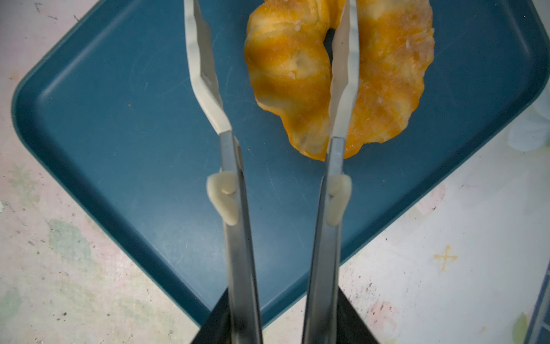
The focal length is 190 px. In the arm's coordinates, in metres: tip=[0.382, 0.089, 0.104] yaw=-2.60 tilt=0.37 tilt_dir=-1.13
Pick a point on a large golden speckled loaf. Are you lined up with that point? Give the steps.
Large golden speckled loaf: at (285, 53)
Where the gripper would land: (274, 229)
Error right in the picture ≈ 0.008 m
Error up in the picture ≈ 0.125 m
Picture right, in the arm's axes = (cos(yaw), sin(yaw)) = (cos(-2.60), sin(-2.60)) = (-0.857, -0.516)
Picture up, in the arm's axes = (-sin(yaw), cos(yaw)) = (0.516, -0.857)
Move = error right × picture right + error up × picture up = 0.008 × (-0.857, -0.516) + 0.125 × (0.516, -0.857) = (0.058, -0.111) m
Goal = tip + move = (0.382, 0.089) + (0.058, -0.111) = (0.440, -0.022) m
Length of the move = √(0.058² + (-0.111)²) = 0.125 m
Lined up (within 0.02 m)? 0.125 ≥ 0.02, so no
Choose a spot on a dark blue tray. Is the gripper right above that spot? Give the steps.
Dark blue tray: at (111, 123)
Where the gripper would land: (274, 229)
Error right in the picture ≈ -0.133 m
Error up in the picture ≈ 0.088 m
Picture right, in the arm's axes = (cos(yaw), sin(yaw)) = (cos(-2.60), sin(-2.60)) = (-0.857, -0.516)
Picture up, in the arm's axes = (-sin(yaw), cos(yaw)) = (0.516, -0.857)
Move = error right × picture right + error up × picture up = -0.133 × (-0.857, -0.516) + 0.088 × (0.516, -0.857) = (0.159, -0.007) m
Goal = tip + move = (0.382, 0.089) + (0.159, -0.007) = (0.541, 0.082) m
Length of the move = √(0.159² + (-0.007)²) = 0.159 m
Lined up (within 0.02 m)? 0.159 ≥ 0.02, so no
